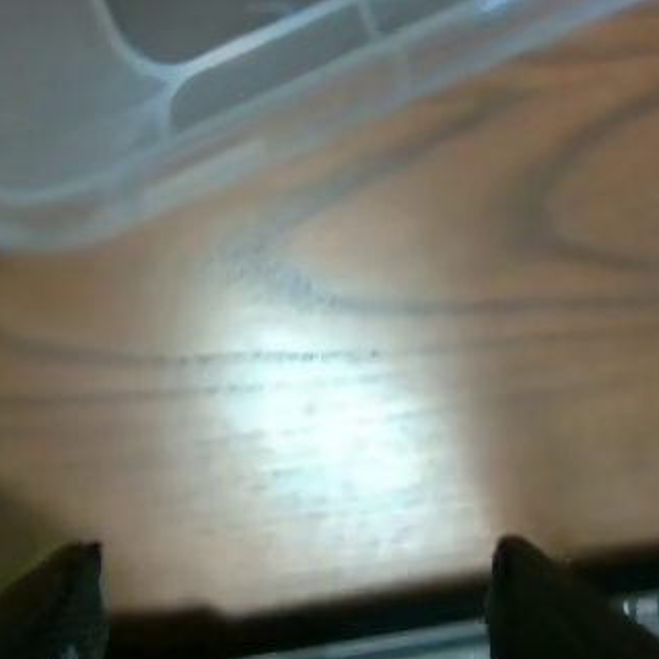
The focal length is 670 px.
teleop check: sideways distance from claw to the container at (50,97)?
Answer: Something like 2.9 in to the left.
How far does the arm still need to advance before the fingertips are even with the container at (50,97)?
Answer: The container at (50,97) is 6.1 in ahead.
